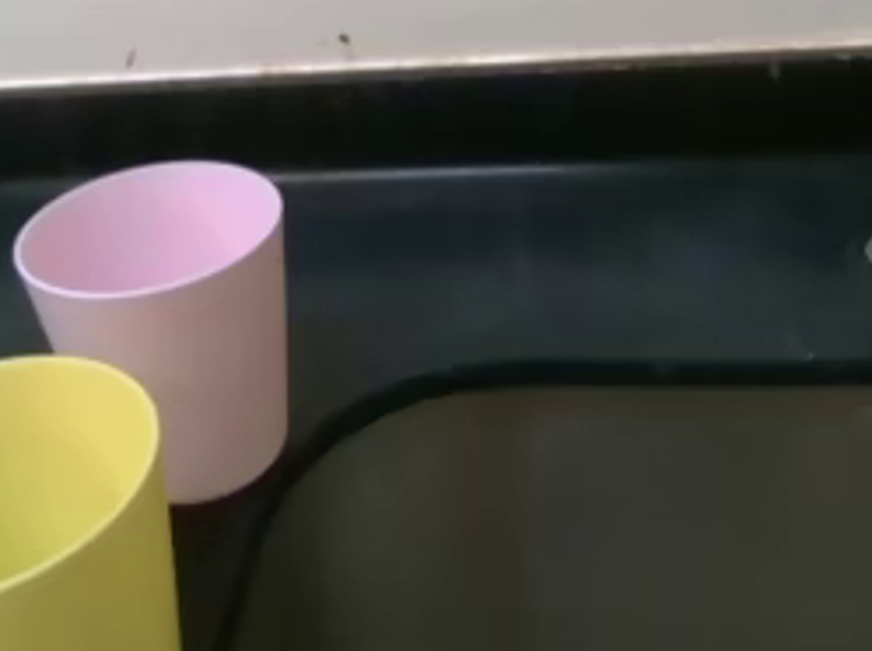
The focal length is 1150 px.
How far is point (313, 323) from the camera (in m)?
0.407
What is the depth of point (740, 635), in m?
0.332
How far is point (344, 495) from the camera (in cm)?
33.4
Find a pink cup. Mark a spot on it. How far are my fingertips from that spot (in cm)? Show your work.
Where the fingertips would meet: at (338, 585), depth ≈ 9.7 cm
Pink cup: at (148, 253), depth ≈ 36.1 cm
Ahead = object depth - fingertip depth = 36.1 - 9.7 = 26.4 cm
Right of the fingertips ≈ -5.9 cm
Down from the fingertips ≈ -1.1 cm
Distance = √(ahead² + right² + down²) = √(26.4² + (-5.9)² + (-1.1)²) = 27.1 cm
